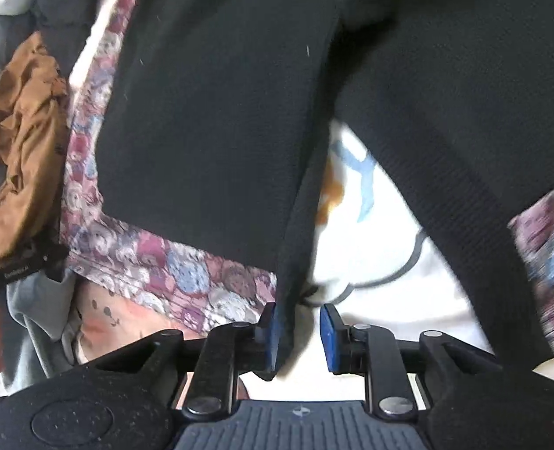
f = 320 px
The estimated depth of the spot at (145,21) from the camera is twenty-five centimetres.
The z-distance from the camera to the spot at (284,184) is seventeen centimetres.
The z-distance from the camera to the spot at (516,163) is eleven centimetres.
